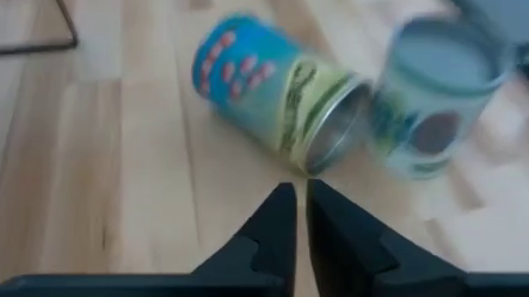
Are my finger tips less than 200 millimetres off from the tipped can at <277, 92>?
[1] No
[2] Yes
2
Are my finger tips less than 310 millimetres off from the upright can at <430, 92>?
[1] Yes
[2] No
1
